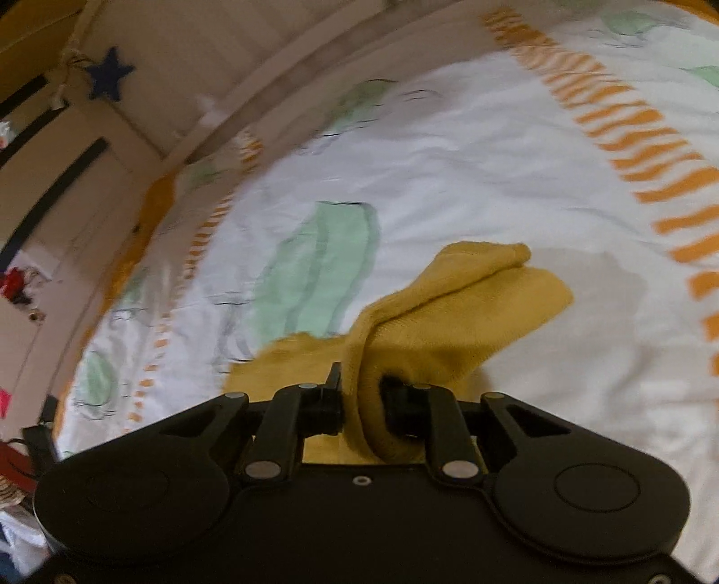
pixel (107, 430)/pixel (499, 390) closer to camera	pixel (499, 390)
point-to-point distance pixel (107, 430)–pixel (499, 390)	30 inches
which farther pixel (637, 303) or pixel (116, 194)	pixel (116, 194)
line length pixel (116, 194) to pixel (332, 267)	43 inches
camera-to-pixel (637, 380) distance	5 inches
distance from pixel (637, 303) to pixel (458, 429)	7 inches
